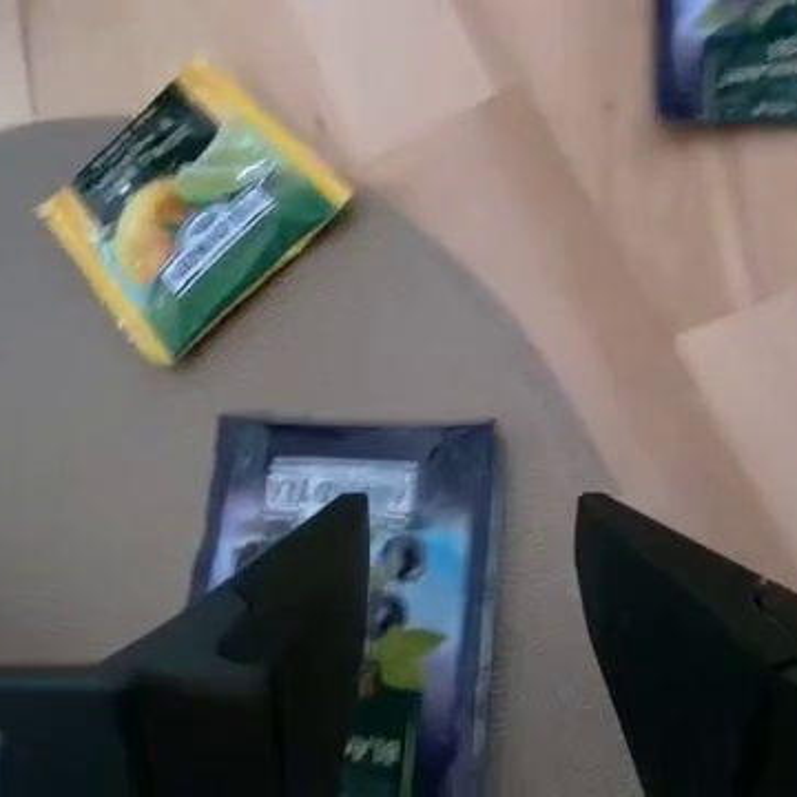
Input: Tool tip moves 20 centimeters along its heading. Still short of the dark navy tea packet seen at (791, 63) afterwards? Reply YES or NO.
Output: NO
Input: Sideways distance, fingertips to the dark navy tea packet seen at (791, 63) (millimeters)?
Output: Right: 72 millimeters
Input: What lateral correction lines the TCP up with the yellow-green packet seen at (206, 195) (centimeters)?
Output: Left: 6 centimeters
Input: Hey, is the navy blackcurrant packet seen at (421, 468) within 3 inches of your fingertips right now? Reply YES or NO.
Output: YES
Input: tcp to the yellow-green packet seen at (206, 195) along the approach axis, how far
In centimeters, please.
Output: 10 centimeters
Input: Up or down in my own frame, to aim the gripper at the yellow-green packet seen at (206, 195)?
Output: Up
